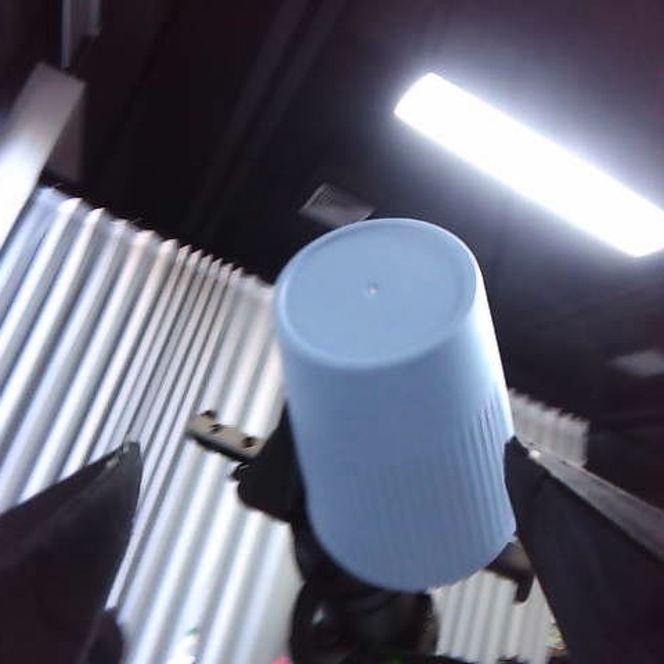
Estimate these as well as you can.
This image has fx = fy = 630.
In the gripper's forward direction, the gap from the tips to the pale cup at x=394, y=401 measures 2.2 centimetres.
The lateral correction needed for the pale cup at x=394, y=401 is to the right.
